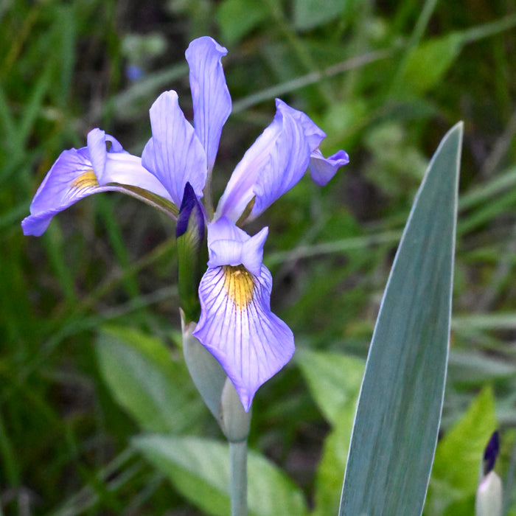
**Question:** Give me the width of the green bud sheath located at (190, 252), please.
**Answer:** Roughly 0.007 m

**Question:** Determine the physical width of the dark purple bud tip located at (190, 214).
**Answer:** Roughly 0.007 m

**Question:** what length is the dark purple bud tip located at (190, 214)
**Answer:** Roughly 0.016 m

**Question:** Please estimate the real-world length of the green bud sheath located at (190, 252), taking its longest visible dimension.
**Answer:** Roughly 0.037 m

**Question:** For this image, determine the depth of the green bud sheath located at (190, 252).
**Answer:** Roughly 0.276 m

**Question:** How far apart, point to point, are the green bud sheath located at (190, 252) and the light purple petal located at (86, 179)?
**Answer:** Roughly 0.062 m

